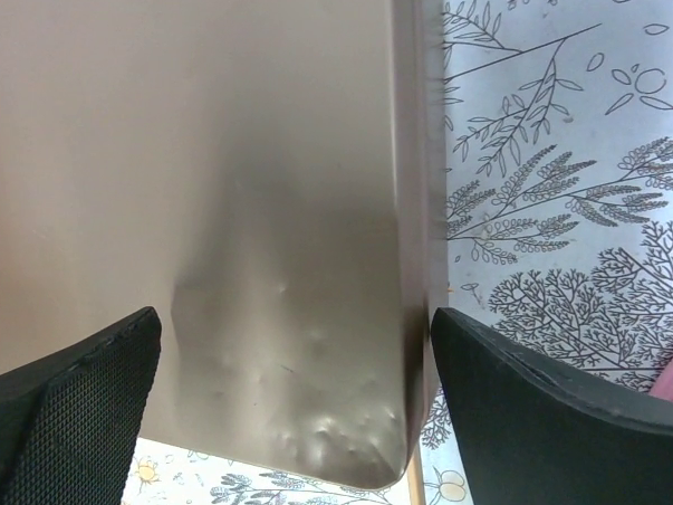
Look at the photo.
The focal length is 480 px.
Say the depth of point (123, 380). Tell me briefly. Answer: I'd estimate 11.3 cm.
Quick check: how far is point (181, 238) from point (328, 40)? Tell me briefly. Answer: It comes to 7.0 cm.
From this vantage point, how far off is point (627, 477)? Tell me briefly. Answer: Its depth is about 6.4 cm.
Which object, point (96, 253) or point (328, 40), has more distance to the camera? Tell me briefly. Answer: Point (96, 253) lies farther out.
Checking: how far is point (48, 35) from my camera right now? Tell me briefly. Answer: The depth is 15.2 cm.
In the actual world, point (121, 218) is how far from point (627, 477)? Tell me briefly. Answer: It comes to 14.4 cm.
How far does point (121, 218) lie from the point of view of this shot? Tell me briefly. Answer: Maybe 15.1 cm.
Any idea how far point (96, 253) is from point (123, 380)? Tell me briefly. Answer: Straight line: 6.1 cm.
